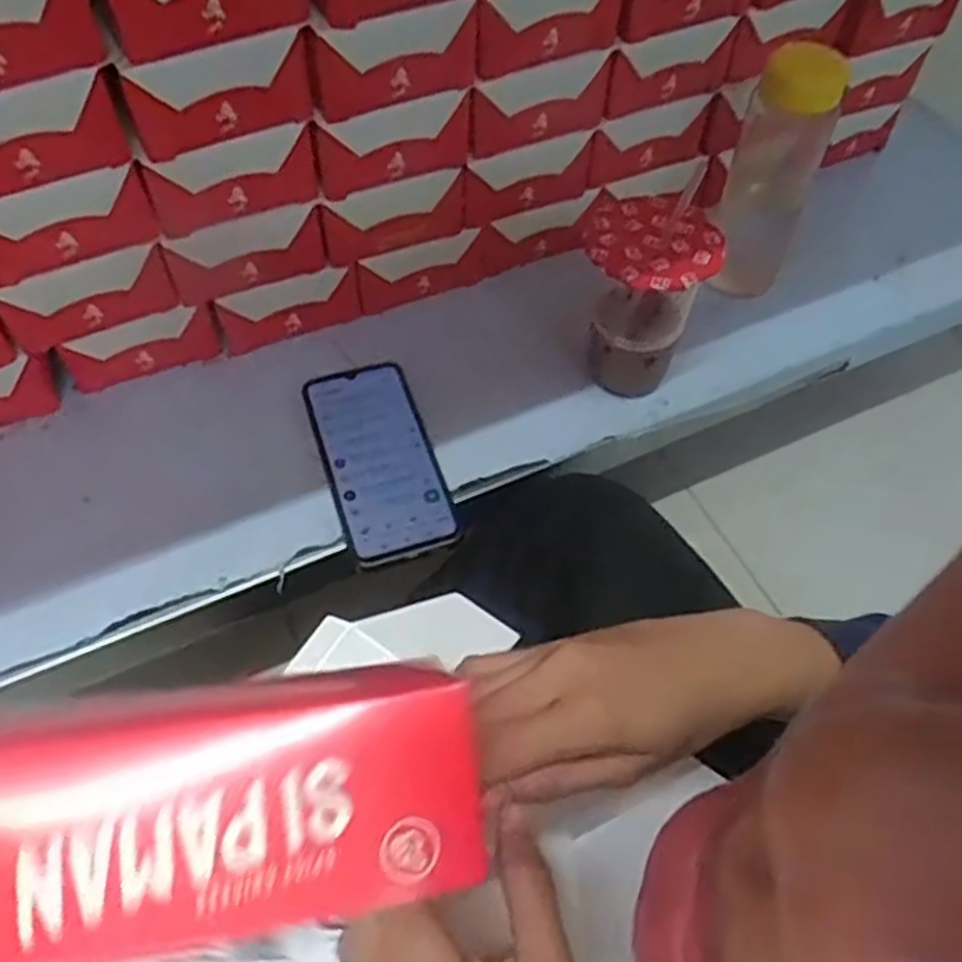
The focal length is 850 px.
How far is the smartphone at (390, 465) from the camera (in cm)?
61.3
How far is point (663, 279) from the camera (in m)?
0.582
